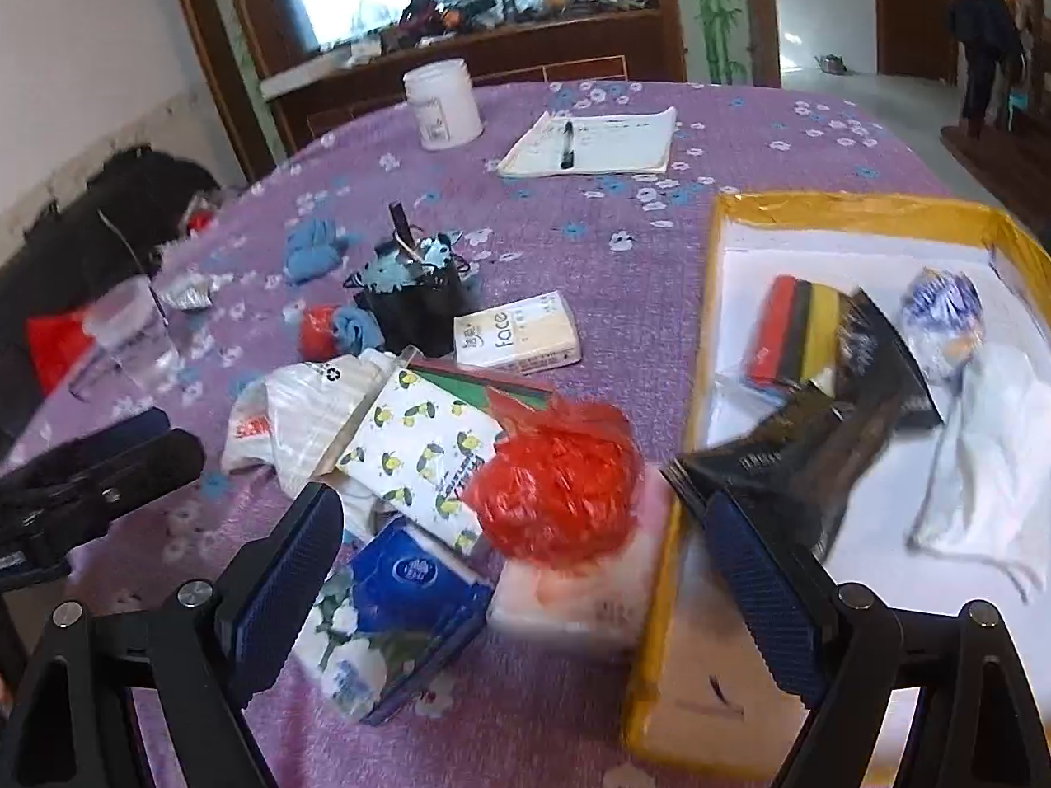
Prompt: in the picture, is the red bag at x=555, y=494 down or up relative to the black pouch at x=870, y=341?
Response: down

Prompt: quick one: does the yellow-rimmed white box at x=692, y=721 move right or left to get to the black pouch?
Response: right

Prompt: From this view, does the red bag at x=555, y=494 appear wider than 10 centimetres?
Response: no

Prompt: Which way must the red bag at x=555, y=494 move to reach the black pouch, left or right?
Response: right

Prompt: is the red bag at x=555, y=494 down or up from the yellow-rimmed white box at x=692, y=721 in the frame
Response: up

